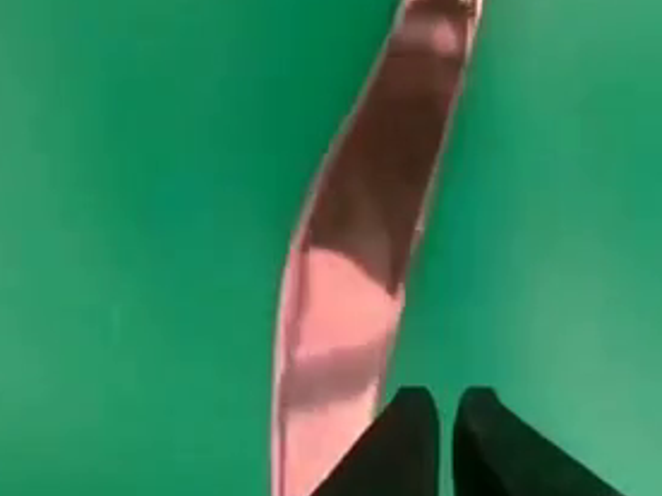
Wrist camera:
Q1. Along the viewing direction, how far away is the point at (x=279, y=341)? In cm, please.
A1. 13.3 centimetres

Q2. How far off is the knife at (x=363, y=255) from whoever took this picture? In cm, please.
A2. 12.7 centimetres

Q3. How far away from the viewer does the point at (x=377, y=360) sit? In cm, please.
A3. 13.4 centimetres

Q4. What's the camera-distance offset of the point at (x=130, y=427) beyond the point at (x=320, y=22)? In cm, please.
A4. 2.7 centimetres

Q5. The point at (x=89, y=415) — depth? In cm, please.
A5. 14.1 centimetres

